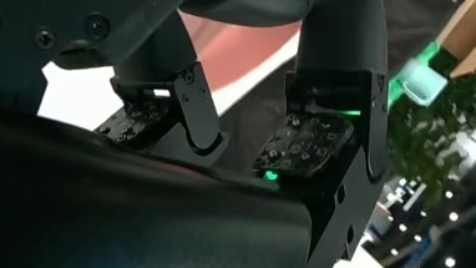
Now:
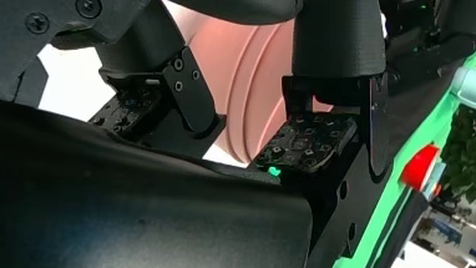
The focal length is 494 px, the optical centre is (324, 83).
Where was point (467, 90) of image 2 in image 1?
[413, 82]
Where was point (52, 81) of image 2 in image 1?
out of view
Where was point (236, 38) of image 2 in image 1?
out of view
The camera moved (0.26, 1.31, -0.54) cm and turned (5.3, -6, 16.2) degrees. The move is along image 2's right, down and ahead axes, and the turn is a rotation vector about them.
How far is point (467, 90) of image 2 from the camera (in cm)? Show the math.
Match in image 1: (413, 82)
Lens distortion: small
Without the rotation = (413, 82) rotated by (-5.3, 6, -16.2) degrees = (470, 95)
Shift in y = 95 - 90 = 5 px, too small to triangulate
Depth ≈ 106.1 cm
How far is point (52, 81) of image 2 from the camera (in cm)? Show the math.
Match in image 1: out of view, so can't triangulate
Depth ≈ 24.1 cm
